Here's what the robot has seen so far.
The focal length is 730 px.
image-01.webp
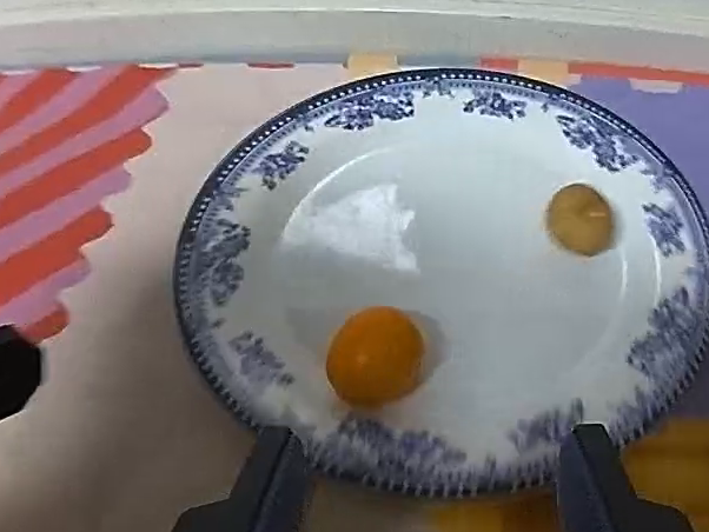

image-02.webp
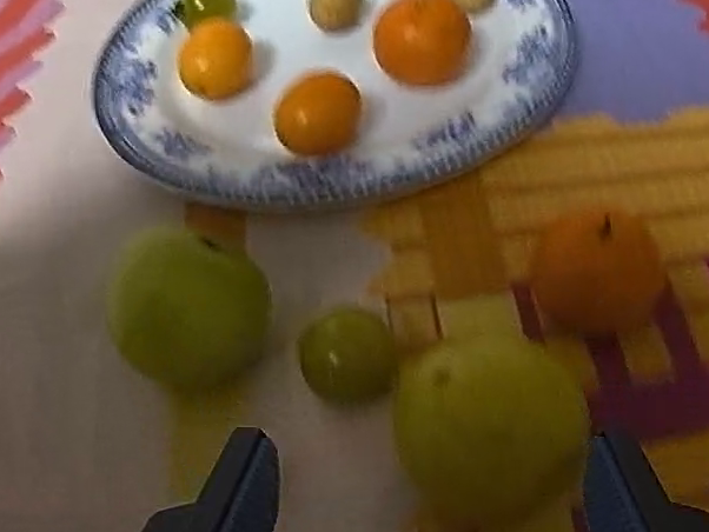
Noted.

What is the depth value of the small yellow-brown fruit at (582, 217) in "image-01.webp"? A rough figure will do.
about 29 cm
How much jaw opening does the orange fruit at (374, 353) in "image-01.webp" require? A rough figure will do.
about 4 cm
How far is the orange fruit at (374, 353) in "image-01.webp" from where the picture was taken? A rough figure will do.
about 24 cm
